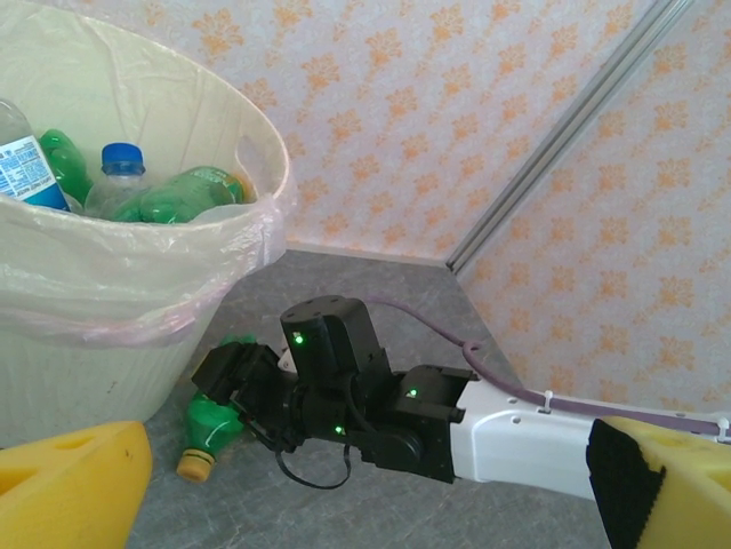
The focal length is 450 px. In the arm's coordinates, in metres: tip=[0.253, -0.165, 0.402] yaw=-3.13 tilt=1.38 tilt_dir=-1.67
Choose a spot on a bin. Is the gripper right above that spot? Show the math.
Bin: pixel (80, 343)
Spot straight below the gripper: below the image
Error right in the image ≈ -0.098 m
Error up in the image ≈ 0.140 m
Image right, in the arm's axes = (cos(yaw), sin(yaw)) = (cos(-3.13), sin(-3.13)) = (-1.000, -0.012)
Image up, in the arm's axes = (-sin(yaw), cos(yaw)) = (0.012, -1.000)
Move = error right × image right + error up × image up = -0.098 × (-1.000, -0.012) + 0.140 × (0.012, -1.000) = (0.100, -0.139) m
Goal = tip + move = (0.253, -0.165) + (0.100, -0.139) = (0.353, -0.304) m
Length of the move = √(0.100² + (-0.139)²) = 0.171 m
Lined up (within 0.02 m)? 0.171 ≥ 0.02, so no
